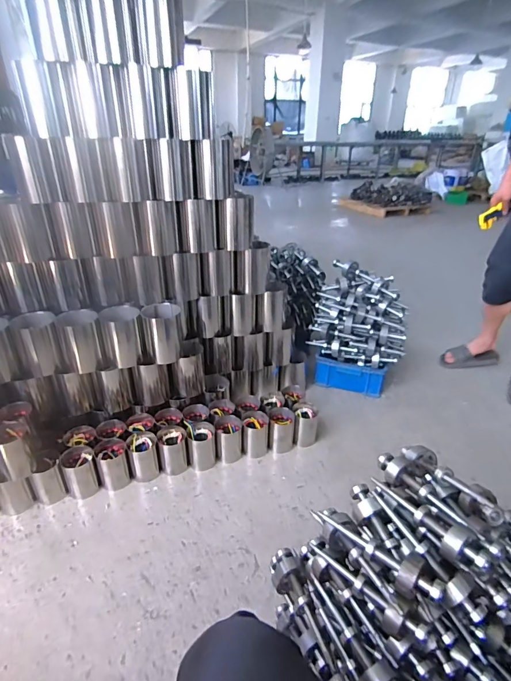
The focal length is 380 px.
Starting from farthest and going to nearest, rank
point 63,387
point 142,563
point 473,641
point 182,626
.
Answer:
1. point 63,387
2. point 142,563
3. point 182,626
4. point 473,641

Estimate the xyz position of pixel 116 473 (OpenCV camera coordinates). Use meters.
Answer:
(-0.419, 0.400, 1.133)

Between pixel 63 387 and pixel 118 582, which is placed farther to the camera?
pixel 63 387

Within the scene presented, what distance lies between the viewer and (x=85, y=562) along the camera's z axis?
0.95 meters

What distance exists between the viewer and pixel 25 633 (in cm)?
80.2

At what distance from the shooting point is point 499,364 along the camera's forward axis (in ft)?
5.43

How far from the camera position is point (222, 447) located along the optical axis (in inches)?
48.15

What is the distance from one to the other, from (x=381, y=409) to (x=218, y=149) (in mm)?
1107

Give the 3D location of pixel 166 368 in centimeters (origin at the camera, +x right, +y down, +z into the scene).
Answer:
(-29.3, 9.3, 123.3)

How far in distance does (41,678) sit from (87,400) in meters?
0.66

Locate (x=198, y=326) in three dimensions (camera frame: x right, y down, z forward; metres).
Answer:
(-0.204, -0.048, 1.338)

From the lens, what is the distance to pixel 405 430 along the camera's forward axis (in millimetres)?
1381

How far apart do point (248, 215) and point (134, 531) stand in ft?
3.19

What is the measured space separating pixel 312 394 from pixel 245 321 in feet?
1.44

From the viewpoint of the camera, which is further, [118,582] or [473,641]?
[118,582]

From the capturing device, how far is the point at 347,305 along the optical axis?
143.9 cm

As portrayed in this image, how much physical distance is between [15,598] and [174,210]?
1054mm

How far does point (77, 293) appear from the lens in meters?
1.16

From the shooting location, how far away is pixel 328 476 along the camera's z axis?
46.43 inches

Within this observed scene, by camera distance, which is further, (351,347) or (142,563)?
(351,347)

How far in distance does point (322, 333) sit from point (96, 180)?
93.7 centimetres

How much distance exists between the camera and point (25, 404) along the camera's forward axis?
3.645 ft

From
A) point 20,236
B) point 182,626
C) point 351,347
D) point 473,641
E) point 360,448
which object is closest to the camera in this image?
point 473,641
